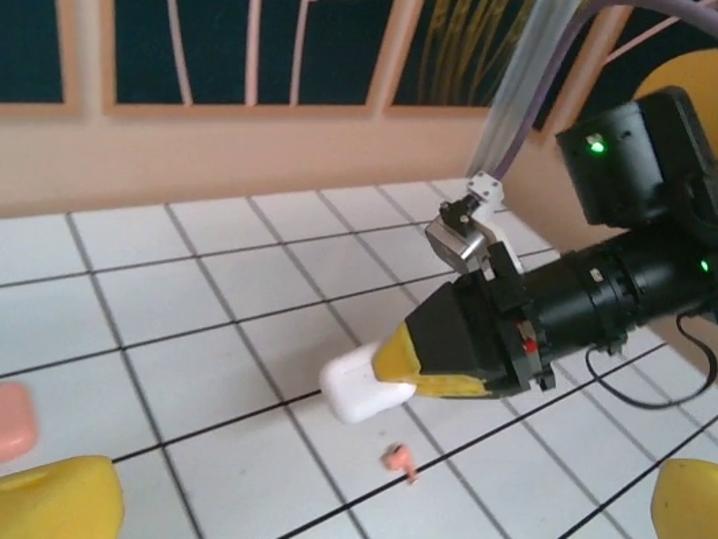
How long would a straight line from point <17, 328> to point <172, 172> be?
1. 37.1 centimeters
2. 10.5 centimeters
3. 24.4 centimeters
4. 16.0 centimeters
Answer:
3.
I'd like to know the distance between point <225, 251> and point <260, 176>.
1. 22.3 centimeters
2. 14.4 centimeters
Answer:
2.
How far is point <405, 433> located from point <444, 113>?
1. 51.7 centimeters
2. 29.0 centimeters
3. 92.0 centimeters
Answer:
1.
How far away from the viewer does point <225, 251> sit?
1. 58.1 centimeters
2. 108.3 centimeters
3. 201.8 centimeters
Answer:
1.
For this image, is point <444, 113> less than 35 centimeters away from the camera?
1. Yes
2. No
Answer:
2.
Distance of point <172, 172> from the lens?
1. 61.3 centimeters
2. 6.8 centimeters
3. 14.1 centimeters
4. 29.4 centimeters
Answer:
1.
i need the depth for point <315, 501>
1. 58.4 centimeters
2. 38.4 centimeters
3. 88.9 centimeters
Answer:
2.
